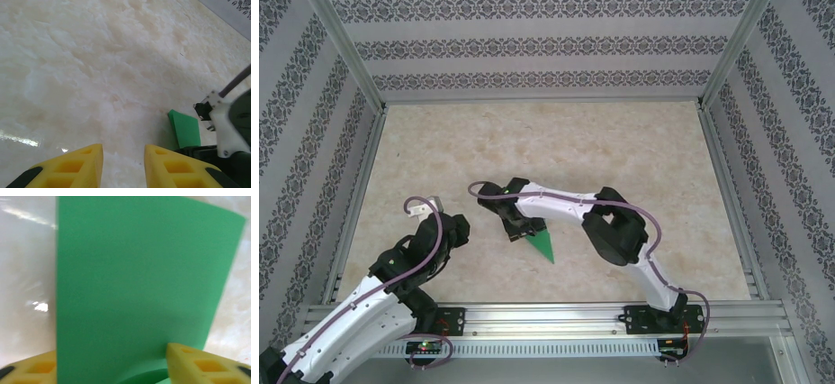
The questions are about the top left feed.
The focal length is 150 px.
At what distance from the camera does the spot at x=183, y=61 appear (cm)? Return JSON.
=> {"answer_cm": 36.6}
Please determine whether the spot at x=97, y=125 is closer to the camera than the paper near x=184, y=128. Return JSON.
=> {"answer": true}
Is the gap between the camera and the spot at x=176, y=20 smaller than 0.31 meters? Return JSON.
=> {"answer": false}
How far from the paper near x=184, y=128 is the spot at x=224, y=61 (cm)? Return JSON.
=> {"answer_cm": 29.3}
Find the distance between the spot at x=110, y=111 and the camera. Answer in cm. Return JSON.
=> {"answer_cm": 24.6}
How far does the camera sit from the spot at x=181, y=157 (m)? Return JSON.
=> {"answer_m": 0.073}
